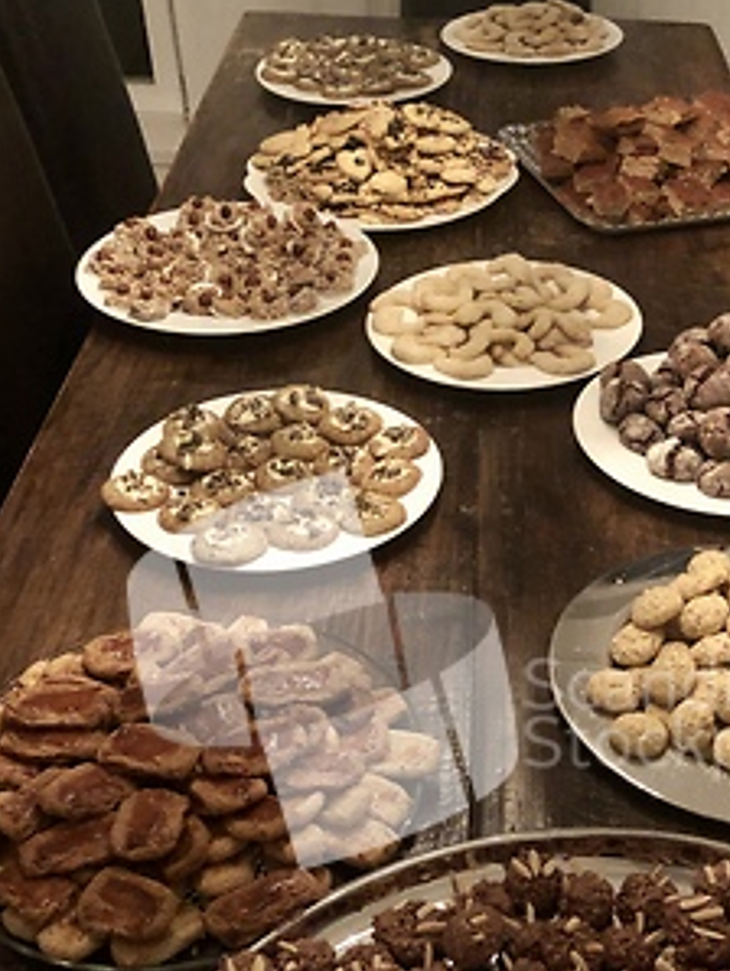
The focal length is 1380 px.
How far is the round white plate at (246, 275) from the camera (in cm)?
151.7
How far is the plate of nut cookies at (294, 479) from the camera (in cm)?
126.5
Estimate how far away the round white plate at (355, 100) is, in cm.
212.5
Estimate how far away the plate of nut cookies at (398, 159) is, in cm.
184.7
